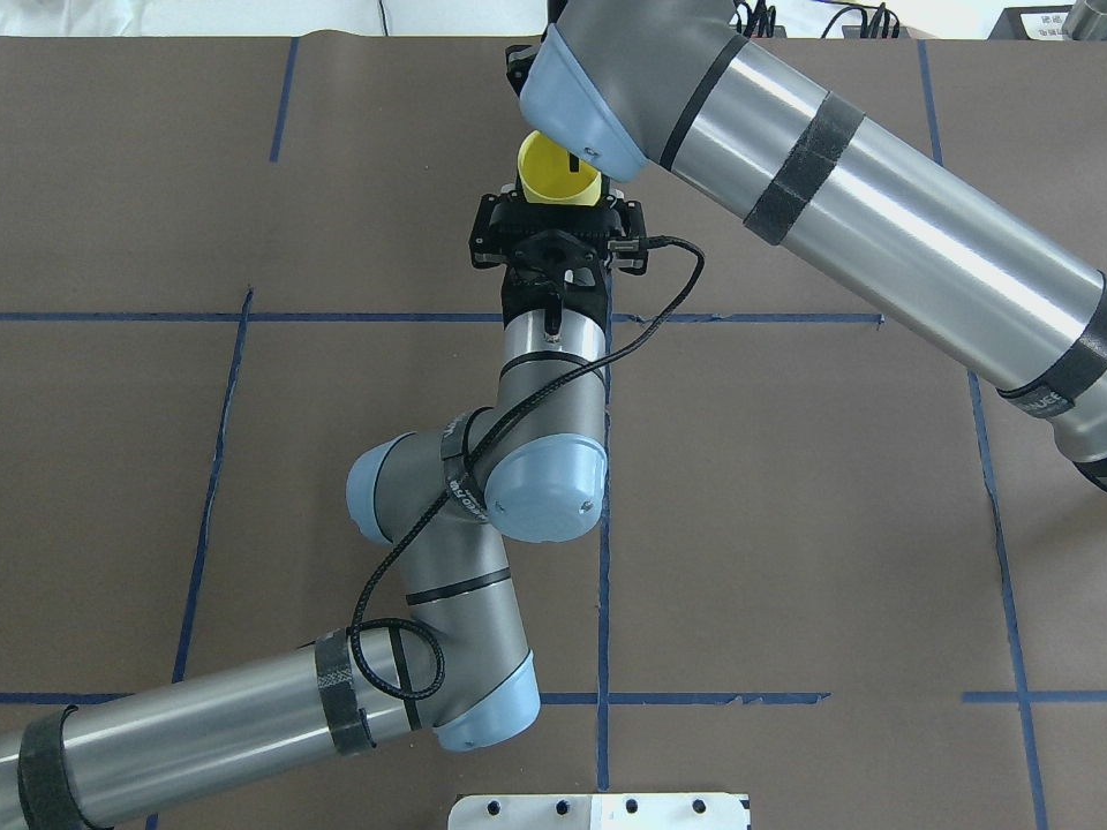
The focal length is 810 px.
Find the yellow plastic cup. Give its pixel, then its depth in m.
(544, 173), 0.636 m
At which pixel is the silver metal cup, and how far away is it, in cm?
(1086, 20), 107.6 cm
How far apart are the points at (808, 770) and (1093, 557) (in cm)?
36.1
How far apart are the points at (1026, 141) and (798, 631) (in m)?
0.664
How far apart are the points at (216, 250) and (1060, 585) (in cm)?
97.7
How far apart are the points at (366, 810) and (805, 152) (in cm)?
66.4
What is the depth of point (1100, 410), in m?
0.400
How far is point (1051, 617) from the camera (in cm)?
78.9
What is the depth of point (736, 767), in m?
0.736
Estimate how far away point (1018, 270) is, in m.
0.387
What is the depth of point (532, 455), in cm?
50.2
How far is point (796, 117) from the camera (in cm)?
38.5
